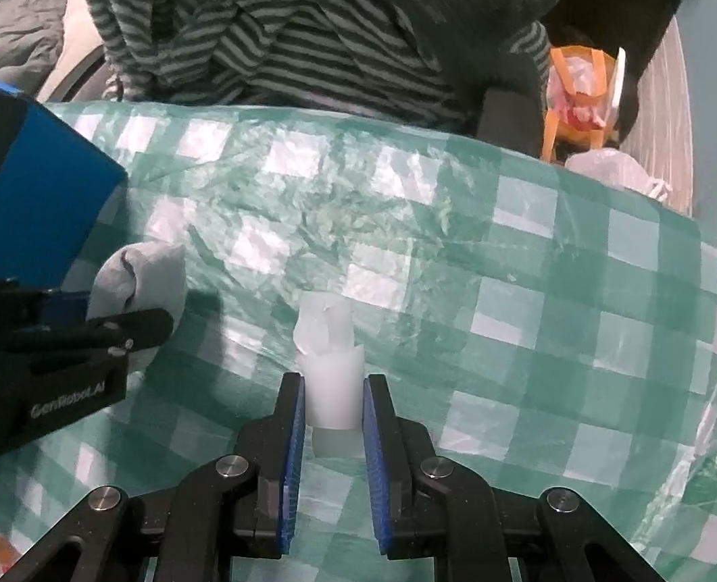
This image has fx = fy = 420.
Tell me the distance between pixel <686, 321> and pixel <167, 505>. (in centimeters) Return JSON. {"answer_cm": 26.1}
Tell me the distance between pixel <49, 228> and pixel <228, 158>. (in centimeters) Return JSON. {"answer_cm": 13.5}
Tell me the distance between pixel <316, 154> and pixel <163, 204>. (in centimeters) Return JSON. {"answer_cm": 10.9}
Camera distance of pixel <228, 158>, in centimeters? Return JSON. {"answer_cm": 25.4}
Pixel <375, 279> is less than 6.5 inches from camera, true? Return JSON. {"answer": false}
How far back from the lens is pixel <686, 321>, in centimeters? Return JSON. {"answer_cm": 18.8}
